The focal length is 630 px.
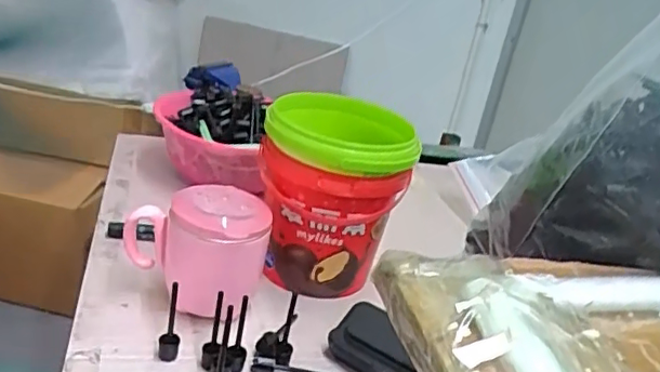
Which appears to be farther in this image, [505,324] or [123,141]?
[123,141]

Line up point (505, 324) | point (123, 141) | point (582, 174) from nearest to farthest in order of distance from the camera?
point (505, 324), point (582, 174), point (123, 141)

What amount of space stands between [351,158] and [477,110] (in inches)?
57.68

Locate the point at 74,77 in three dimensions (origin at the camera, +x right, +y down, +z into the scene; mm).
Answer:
(-643, -273, 1576)

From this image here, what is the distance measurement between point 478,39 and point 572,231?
4.556 ft

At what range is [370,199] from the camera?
51.9cm

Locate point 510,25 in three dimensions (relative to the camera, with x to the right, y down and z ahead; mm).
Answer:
(498, -444, 1734)

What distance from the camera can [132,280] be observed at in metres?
0.53

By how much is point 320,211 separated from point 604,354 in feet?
0.88

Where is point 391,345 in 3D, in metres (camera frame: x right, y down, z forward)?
(0.048, 0.125, 0.493)

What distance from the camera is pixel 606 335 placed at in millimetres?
321

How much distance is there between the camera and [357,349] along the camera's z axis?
18.65 inches

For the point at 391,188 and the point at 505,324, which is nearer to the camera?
the point at 505,324

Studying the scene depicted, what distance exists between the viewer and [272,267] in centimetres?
56.5

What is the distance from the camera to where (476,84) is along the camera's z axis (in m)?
1.83

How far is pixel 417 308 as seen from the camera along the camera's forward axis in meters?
0.32

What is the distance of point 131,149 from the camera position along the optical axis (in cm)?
76.4

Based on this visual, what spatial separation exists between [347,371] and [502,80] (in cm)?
143.3

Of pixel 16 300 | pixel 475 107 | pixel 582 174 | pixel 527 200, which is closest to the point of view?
pixel 582 174

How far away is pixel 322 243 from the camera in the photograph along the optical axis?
531 millimetres

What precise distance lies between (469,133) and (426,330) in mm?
1654

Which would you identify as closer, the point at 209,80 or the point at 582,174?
the point at 582,174

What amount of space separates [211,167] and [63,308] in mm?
1085
